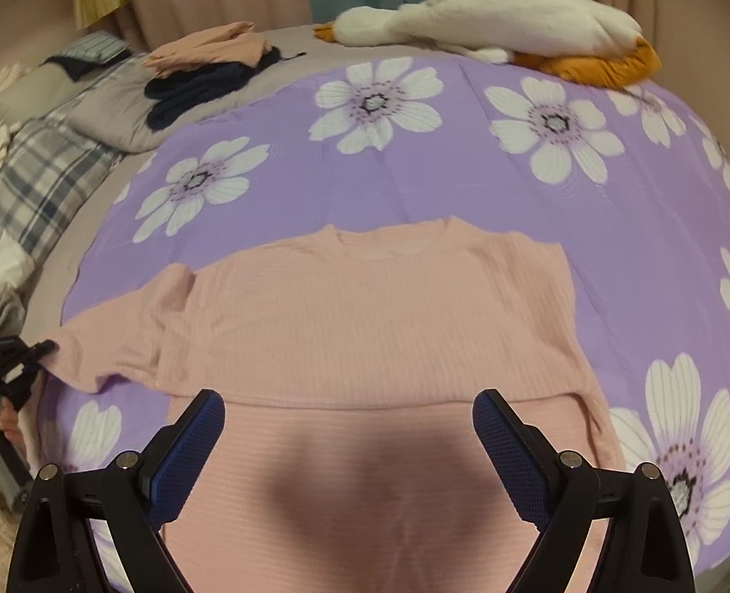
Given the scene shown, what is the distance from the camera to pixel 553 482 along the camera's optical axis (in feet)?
0.20

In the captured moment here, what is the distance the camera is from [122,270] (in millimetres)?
361

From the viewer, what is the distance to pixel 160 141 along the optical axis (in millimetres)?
576

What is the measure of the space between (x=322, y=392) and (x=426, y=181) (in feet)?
0.89

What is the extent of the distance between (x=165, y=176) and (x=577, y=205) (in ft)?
2.18

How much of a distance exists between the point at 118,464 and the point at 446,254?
28.6cm

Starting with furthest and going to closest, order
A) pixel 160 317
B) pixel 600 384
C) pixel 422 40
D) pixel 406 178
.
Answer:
pixel 422 40 > pixel 406 178 > pixel 160 317 > pixel 600 384

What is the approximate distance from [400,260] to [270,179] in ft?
0.81

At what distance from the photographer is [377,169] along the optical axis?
0.39 metres

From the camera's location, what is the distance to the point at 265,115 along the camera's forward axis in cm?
52.9

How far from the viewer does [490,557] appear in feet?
0.48

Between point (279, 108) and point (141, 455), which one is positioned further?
point (279, 108)

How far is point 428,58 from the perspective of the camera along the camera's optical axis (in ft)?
1.52

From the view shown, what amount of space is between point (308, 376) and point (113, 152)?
83.9cm

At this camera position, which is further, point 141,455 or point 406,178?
point 406,178

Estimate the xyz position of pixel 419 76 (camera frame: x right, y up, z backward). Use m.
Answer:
(0.098, 0.379, -0.458)

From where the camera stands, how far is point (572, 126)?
374mm

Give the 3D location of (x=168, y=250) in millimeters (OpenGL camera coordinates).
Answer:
(-255, 62, -363)

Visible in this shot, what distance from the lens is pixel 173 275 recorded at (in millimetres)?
295

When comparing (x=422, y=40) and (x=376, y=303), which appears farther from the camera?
(x=422, y=40)

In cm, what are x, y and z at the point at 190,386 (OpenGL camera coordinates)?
(-15.0, -7.7, -24.3)

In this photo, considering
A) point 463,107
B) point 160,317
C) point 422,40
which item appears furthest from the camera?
point 422,40

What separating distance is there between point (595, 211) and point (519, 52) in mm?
437
